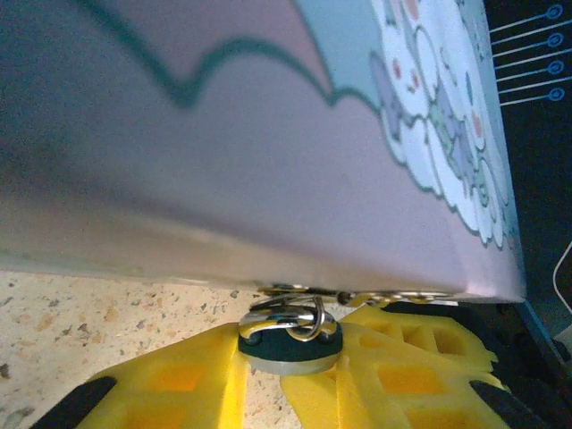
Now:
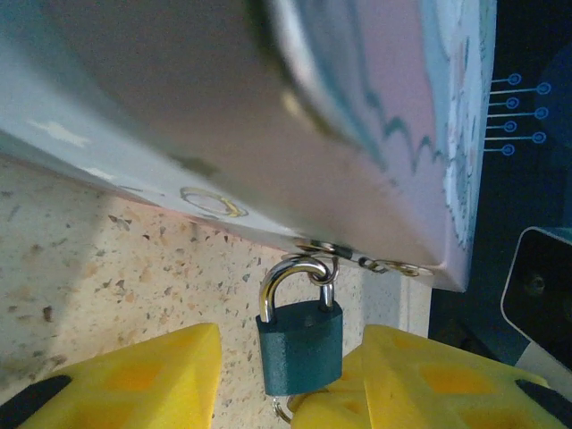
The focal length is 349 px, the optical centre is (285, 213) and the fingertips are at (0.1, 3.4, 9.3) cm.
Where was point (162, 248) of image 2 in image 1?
[125, 284]
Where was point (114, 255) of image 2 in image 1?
[70, 301]
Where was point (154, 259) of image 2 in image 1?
[118, 297]
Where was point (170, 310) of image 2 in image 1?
[147, 342]
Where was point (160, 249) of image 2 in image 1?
[123, 286]
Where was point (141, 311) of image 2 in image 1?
[113, 349]
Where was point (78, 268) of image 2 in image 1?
[30, 322]
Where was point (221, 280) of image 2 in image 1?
[203, 302]
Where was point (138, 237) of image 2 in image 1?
[93, 279]
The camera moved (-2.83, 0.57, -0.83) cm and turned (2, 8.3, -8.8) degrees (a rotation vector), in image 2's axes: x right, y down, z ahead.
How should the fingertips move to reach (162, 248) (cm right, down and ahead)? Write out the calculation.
In image 1: (125, 284)
Lens distortion: small
With the camera's turn undone = (125, 284) rotated by (-2, -8.3, 8.8) degrees = (47, 272)
Shift in x = 47 - 162 = -115 px
Pixels from centre = 47 - 285 = -238 px
Depth = (focal length × move right - pixels from centre × move ahead) / shift = (349 × (-2.83) - (-238) × (-0.83)) / (-115) = (-987.67 - 197.54) / (-115) = -1185.21 / (-115) = 10.3 cm
Right of the camera = (x - centre x) × depth / focal length = (162 - 285) × 10.3 / 349 = -3.6 cm
Down from the camera = (y - centre y) × depth / focal length = (248 - 213) × 10.3 / 349 = 1.0 cm
Offset = (right, down, depth) - fingertips = (-3.6, 1.0, 10.3) - (0.1, 3.4, 9.3) = (-3.7, -2.4, 1.0) cm
Between the fingers? no
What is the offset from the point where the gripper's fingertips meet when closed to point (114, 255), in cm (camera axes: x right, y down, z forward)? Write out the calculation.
In image 1: (70, 301)
Lens distortion: small
With the camera's turn undone = (70, 301) rotated by (-2, -8.3, 8.8) degrees = (-23, 282)
Shift in x = -23 - 114 = -137 px
Pixels from centre = -23 - 285 = -308 px
Depth = (focal length × move right - pixels from centre × move ahead) / shift = (349 × (-2.83) - (-308) × (-0.83)) / (-137) = (-987.67 - 255.64) / (-137) = -1243.31 / (-137) = 9.1 cm
Right of the camera = (x - centre x) × depth / focal length = (114 - 285) × 9.1 / 349 = -4.5 cm
Down from the camera = (y - centre y) × depth / focal length = (255 - 213) × 9.1 / 349 = 1.1 cm
Offset = (right, down, depth) - fingertips = (-4.5, 1.1, 9.1) - (0.1, 3.4, 9.3) = (-4.6, -2.3, -0.2) cm
Between the fingers? no
